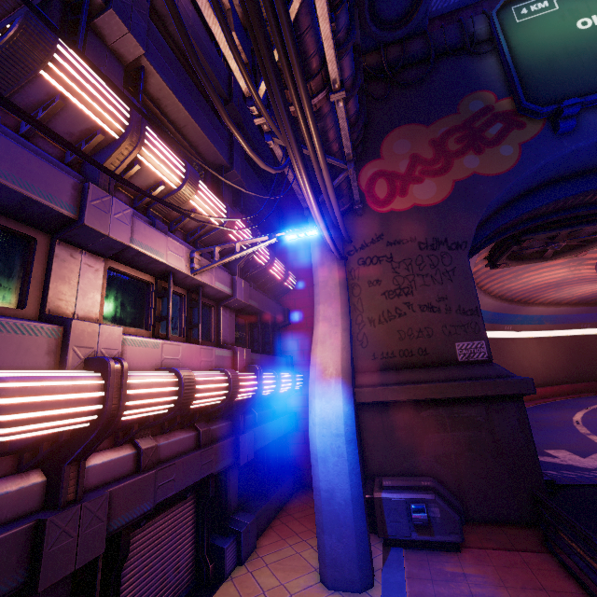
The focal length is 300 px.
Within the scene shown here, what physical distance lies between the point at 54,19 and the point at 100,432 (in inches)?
282

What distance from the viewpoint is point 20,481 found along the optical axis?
3793mm

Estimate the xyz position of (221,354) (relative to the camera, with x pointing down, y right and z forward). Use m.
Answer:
(1.52, -2.11, 8.19)

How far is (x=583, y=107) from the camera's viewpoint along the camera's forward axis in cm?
1056

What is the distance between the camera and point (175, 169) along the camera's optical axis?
6.43 m

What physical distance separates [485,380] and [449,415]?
1.58 meters

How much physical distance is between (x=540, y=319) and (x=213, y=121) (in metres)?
47.1

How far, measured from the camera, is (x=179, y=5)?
8695 millimetres

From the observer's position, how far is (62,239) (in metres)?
4.77

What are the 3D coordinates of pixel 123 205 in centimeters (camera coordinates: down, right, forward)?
(-169, -318, 543)

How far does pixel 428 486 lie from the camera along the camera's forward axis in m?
8.13

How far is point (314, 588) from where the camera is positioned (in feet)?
21.3

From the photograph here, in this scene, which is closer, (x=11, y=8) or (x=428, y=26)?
(x=11, y=8)

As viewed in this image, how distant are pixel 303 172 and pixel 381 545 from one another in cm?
946

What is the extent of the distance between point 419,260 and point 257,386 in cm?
749

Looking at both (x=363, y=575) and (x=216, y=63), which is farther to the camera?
(x=216, y=63)

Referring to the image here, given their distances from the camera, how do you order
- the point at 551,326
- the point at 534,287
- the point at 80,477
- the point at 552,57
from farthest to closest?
the point at 551,326, the point at 534,287, the point at 552,57, the point at 80,477

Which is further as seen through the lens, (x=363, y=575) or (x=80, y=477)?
(x=363, y=575)

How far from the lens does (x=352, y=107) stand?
34.9ft

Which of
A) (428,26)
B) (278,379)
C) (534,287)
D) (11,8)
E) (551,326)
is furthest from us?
(551,326)

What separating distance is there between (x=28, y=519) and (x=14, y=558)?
371 mm

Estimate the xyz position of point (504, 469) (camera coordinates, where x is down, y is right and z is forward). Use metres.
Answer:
(5.05, 6.07, 8.81)

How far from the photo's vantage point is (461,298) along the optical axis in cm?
1061
